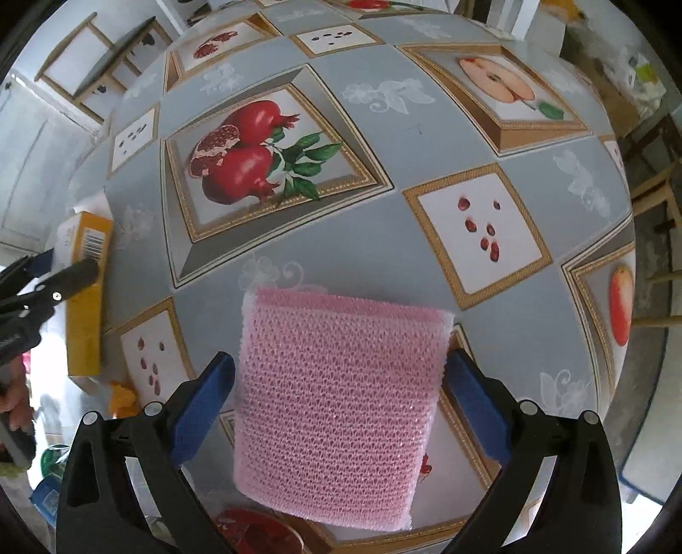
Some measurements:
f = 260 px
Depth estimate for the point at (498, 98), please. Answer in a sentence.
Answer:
The point at (498, 98) sits about 13.2 cm away.
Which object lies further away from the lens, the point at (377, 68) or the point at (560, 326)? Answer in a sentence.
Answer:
That would be the point at (377, 68).
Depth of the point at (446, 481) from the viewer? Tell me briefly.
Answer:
Looks like 10.1 cm.
